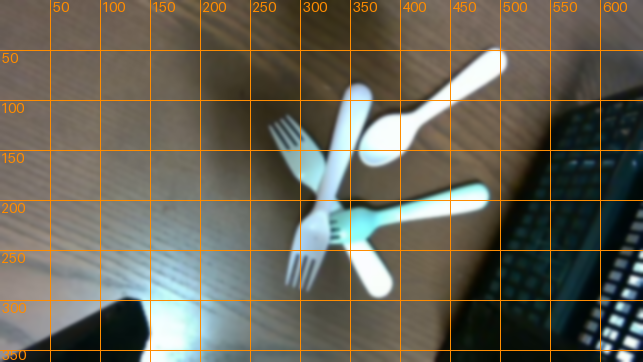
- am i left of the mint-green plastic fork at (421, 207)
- Yes
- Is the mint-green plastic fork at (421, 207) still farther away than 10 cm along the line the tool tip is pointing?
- Yes
